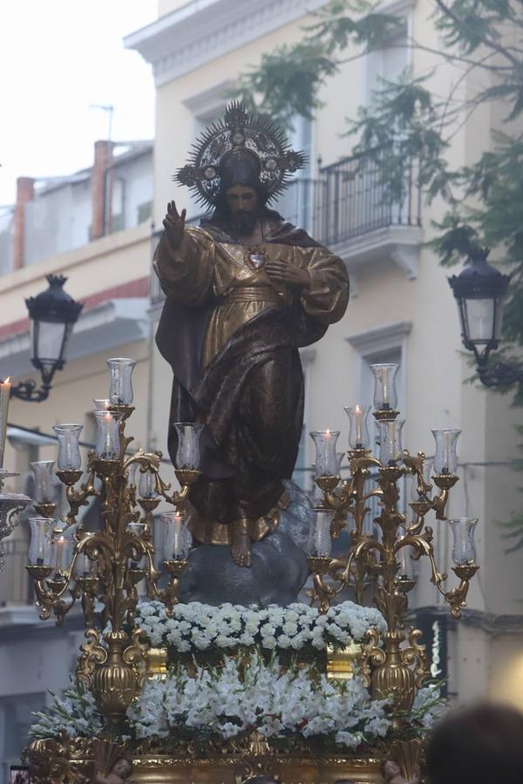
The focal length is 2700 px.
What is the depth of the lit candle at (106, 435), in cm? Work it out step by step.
Endpoints: (105, 411), (105, 459)
Real size: about 18.6 cm
Size in the image = 459 - 411 = 48 px
Depth = focal length * real size / size in the image = 2700 * 18.6 / 48 = 1046.3 cm
